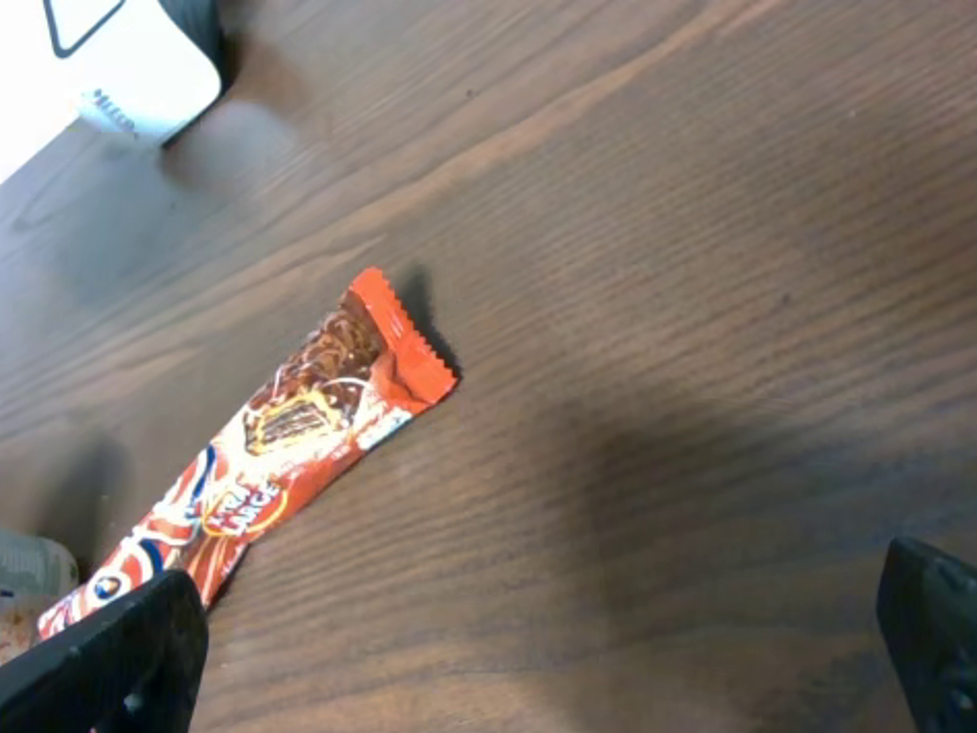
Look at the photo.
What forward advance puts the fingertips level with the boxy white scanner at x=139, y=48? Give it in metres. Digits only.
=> 0.341
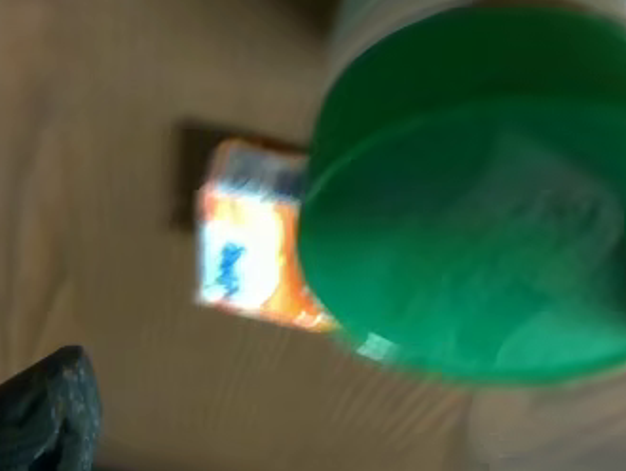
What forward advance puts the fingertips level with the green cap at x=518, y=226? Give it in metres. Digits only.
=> 0.007
